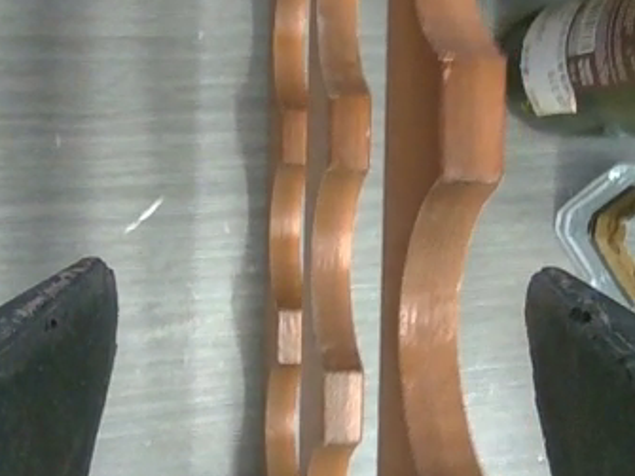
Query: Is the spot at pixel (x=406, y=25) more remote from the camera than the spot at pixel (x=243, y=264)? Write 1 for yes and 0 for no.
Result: 0
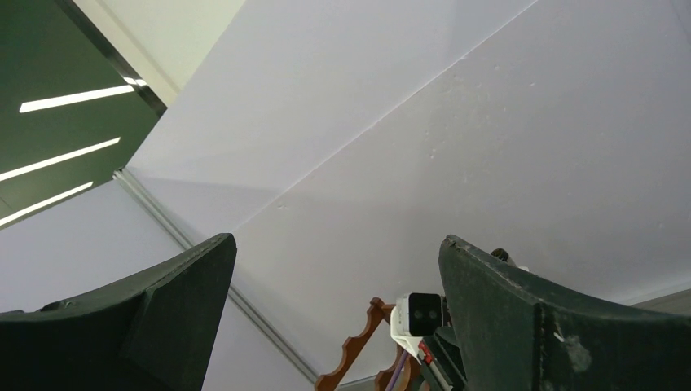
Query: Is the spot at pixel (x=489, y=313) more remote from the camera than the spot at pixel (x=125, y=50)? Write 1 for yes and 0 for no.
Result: 0
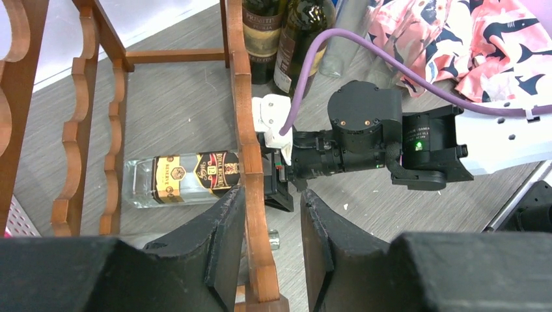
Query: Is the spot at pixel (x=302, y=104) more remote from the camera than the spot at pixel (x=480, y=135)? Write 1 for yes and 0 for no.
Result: 1
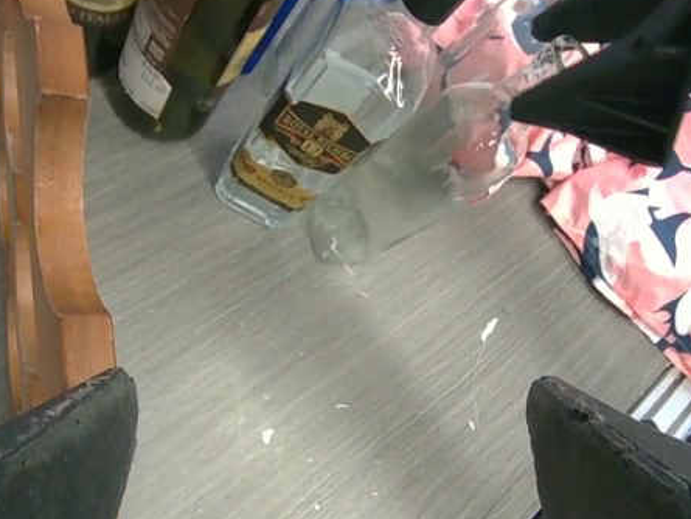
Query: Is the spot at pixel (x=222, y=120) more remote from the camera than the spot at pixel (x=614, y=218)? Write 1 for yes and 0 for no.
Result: 0
